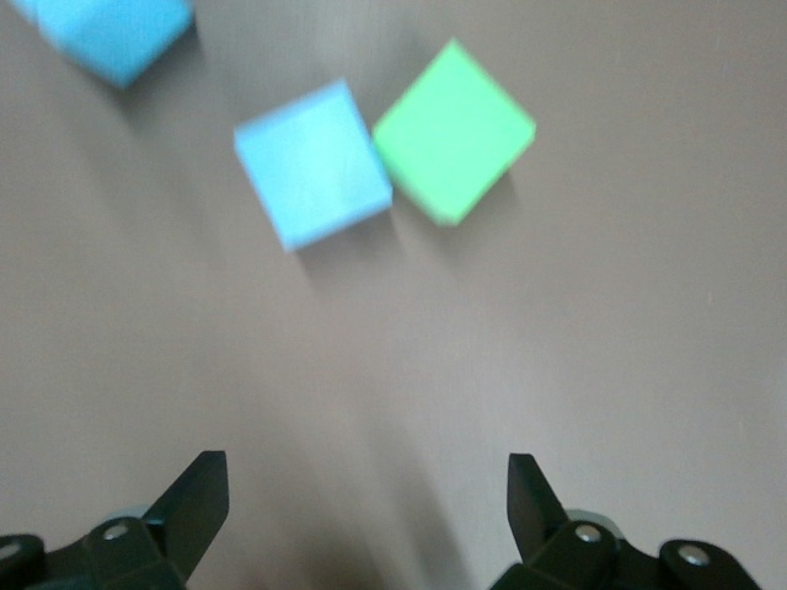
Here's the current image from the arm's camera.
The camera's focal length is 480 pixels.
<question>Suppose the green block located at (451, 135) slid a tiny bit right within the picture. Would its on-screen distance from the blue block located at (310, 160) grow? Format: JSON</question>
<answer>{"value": "yes"}</answer>
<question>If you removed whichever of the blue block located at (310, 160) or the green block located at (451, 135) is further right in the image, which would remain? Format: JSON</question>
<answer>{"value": "the blue block"}</answer>
